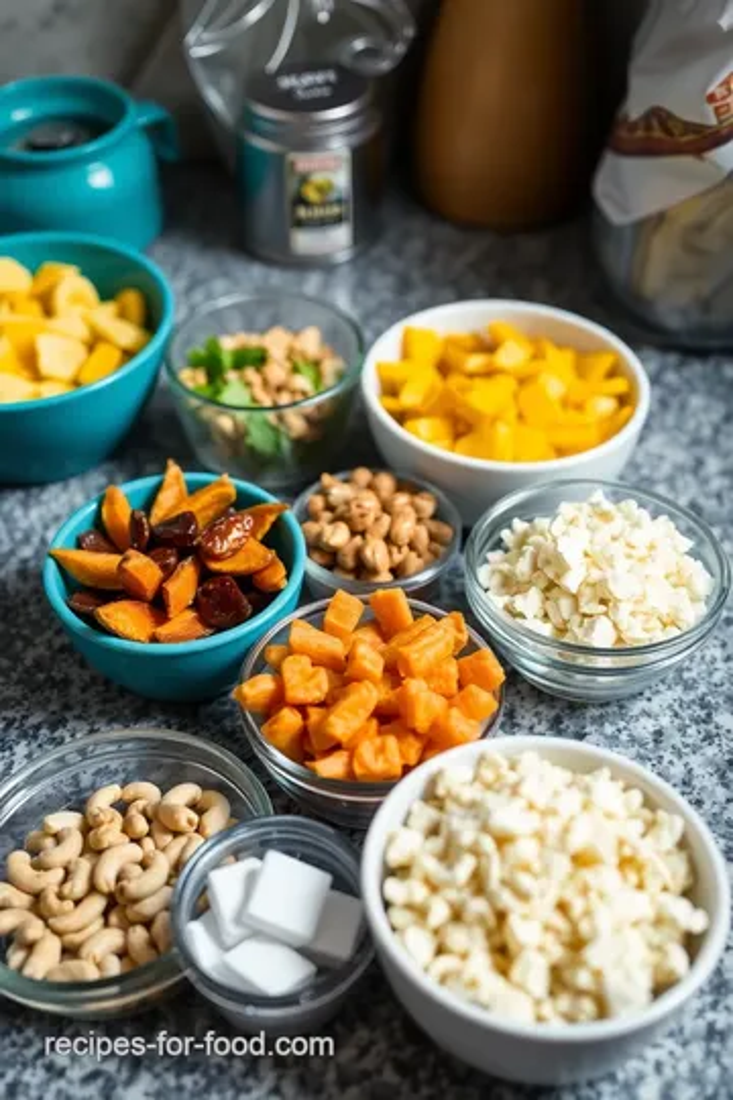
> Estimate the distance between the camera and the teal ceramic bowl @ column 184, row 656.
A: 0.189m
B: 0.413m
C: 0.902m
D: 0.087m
C
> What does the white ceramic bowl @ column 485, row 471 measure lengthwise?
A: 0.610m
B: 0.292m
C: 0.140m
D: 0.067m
C
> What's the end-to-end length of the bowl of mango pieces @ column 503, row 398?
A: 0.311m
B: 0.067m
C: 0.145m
C
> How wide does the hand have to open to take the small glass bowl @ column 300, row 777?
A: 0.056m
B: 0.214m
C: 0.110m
C
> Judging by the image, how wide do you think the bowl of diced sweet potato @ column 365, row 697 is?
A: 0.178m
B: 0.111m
B
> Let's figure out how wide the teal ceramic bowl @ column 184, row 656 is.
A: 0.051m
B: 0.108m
B
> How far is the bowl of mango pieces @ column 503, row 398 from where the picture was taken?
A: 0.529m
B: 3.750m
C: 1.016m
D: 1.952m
C
